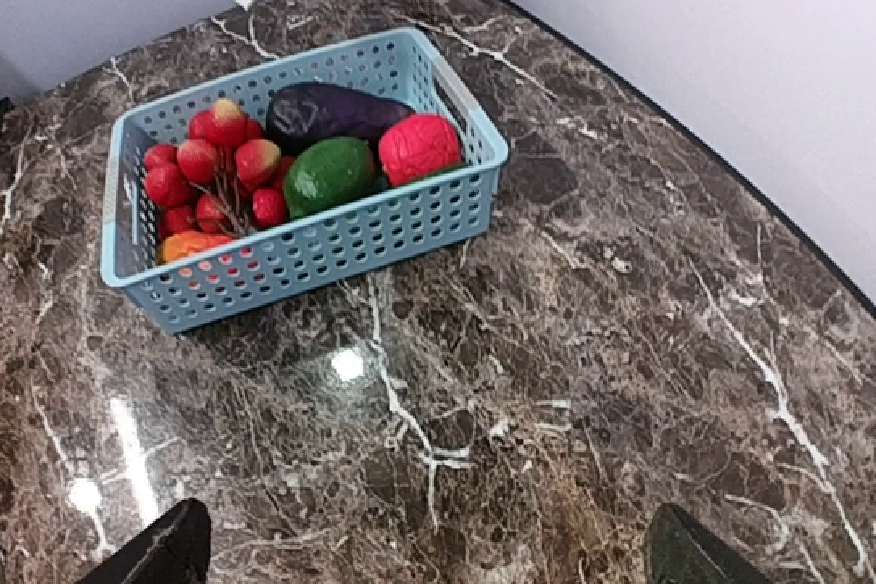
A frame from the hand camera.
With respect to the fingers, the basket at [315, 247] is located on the left.
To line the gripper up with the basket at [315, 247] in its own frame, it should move 7.8 centimeters left and 6.7 centimeters down.
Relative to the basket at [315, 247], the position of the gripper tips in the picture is lower.
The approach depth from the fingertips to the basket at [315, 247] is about 27.9 centimeters.
